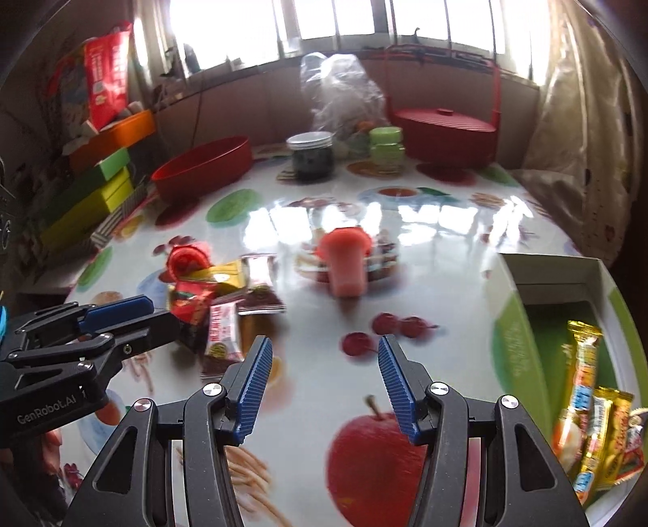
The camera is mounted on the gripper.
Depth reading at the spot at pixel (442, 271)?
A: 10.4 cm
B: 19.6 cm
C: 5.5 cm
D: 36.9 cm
B: 19.6 cm

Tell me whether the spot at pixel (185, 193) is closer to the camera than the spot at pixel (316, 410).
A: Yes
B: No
B: No

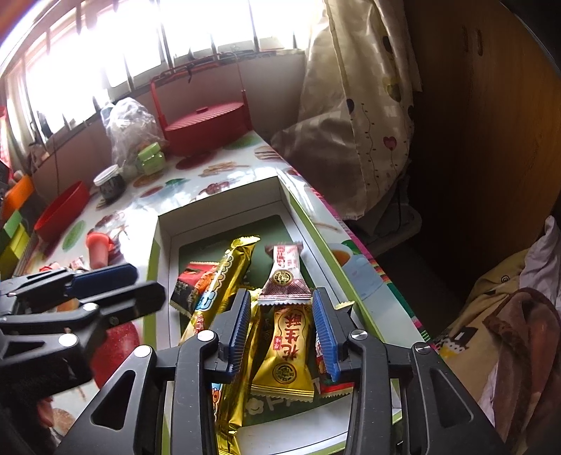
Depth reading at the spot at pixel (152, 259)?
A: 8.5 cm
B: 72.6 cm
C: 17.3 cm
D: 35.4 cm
C: 17.3 cm

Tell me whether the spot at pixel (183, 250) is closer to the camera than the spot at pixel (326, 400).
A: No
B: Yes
A: No

